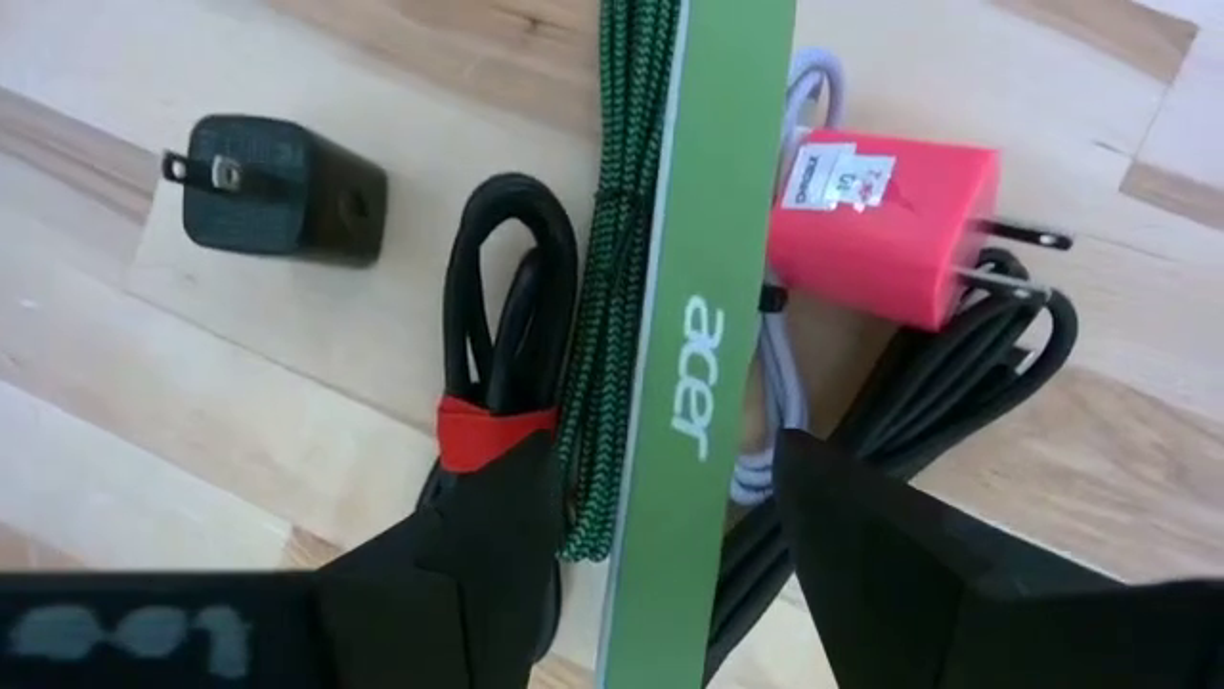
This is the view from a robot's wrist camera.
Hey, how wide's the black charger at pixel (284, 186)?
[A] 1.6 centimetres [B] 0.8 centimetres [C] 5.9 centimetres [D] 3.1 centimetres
D
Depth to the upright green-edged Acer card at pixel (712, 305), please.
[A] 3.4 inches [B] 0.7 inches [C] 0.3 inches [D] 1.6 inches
A
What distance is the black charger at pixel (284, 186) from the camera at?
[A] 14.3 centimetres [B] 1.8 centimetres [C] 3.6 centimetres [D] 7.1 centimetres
A
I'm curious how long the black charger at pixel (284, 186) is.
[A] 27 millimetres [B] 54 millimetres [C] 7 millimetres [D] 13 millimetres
B
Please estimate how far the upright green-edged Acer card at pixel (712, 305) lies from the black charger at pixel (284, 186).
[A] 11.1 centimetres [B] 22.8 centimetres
A
